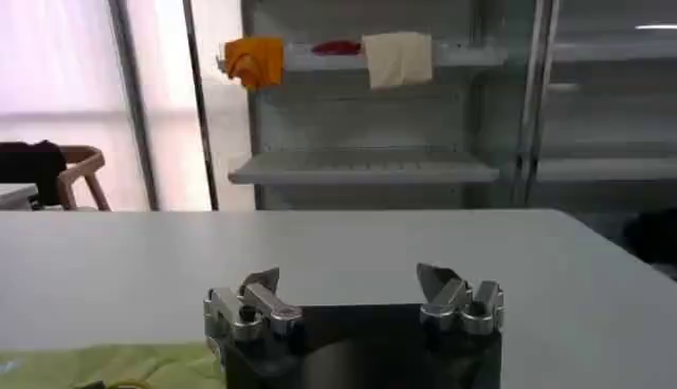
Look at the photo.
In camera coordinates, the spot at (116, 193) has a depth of 6.5 ft.
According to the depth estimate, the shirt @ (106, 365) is 1.0 ft from the camera.
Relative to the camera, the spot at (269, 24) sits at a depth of 4.7 ft.
